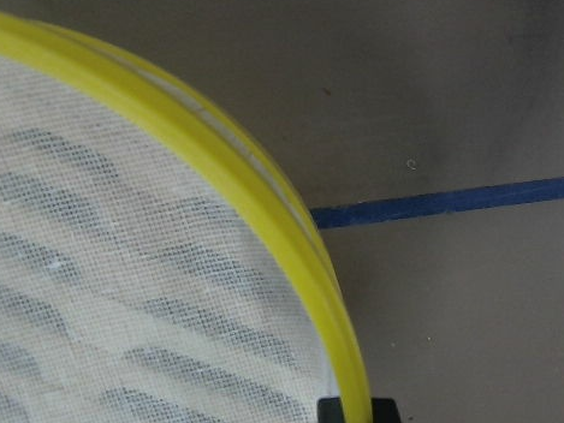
Find which of pixel (396, 343) and pixel (172, 286) lies farther from the camera.
1: pixel (172, 286) 2: pixel (396, 343)

2: pixel (396, 343)

What's the straight distance from pixel (274, 67) over to pixel (509, 266)?
1: 14.1cm 2: 43.4cm 3: 24.8cm

1: 14.1cm

I'd like to know the distance between pixel (71, 230) and pixel (166, 78).
1: 0.5cm 2: 5.1cm 3: 1.1cm 4: 2.4cm

2: 5.1cm

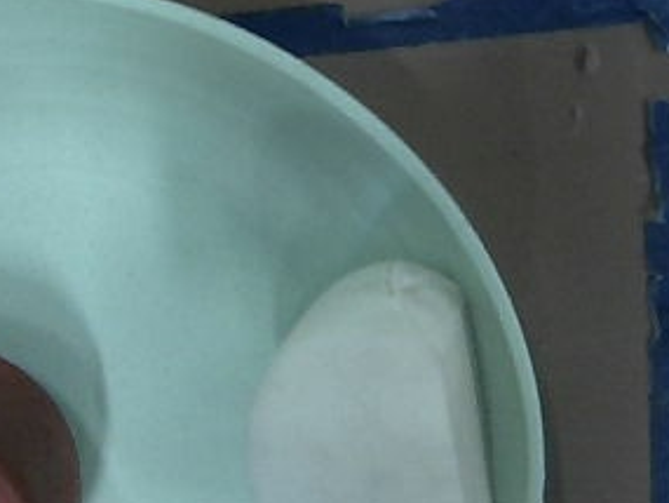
What's the straight distance from pixel (198, 130) over to pixel (85, 123)?

2.3cm

I'd like to know the distance between pixel (137, 334) and pixel (181, 264).

1.9cm

